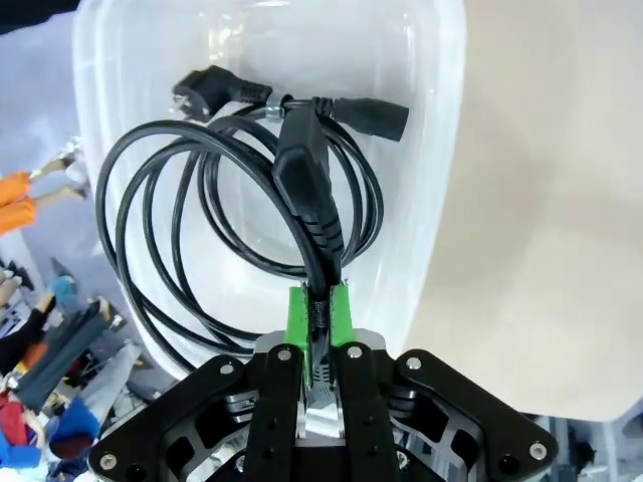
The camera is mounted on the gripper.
Q1. How much distance separates the camera from the coil at [191, 232]?
A1. 13 inches

Q2. How much distance separates the camera from the bin at [443, 152]?
A2. 6 inches

Q3. How much distance separates the camera from point [108, 19]?
A3. 6 inches

Q4. How much distance separates the camera from point [91, 266]?
A4. 86 inches

Q5. How much distance separates the camera from point [25, 358]?
A5. 83 inches

Q6. How much distance separates the camera from point [559, 266]?
A6. 10 inches

Q7. Point [103, 449] — depth?
A7. 3 inches

Q8. Depth to point [598, 332], please.
A8. 11 inches

